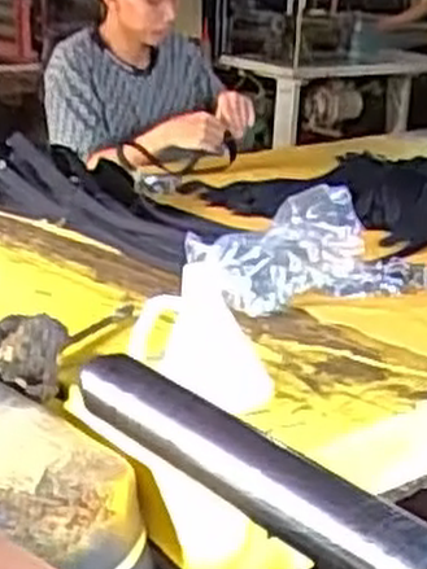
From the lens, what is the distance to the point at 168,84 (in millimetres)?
2727

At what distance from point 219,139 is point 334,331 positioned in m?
1.270

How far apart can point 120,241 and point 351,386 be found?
0.688 m

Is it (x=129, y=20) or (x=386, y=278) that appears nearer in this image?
(x=386, y=278)

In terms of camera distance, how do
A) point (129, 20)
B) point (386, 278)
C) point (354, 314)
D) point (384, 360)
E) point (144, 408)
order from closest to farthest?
point (144, 408) < point (384, 360) < point (354, 314) < point (386, 278) < point (129, 20)

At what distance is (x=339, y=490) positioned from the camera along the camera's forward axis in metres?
0.447

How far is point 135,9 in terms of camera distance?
8.320ft

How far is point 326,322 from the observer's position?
138.9 centimetres

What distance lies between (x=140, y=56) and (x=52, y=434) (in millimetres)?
1817

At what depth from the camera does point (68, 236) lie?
1.782m

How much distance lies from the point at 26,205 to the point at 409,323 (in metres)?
0.826

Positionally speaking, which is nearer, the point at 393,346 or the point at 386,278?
the point at 393,346

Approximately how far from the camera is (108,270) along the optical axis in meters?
1.651

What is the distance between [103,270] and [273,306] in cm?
33.5

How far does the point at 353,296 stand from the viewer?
1.528 m

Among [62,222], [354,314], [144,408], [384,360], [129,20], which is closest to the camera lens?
[144,408]

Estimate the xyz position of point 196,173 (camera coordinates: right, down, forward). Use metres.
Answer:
(-0.036, -0.252, 2.360)

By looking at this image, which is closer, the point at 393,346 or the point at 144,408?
the point at 144,408

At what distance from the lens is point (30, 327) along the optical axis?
114.6 cm

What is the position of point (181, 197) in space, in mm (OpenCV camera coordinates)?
(-66, -180, 2170)

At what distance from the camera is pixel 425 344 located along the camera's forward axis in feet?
4.371

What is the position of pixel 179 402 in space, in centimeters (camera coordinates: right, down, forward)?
(-1.7, 6.1, 52.3)
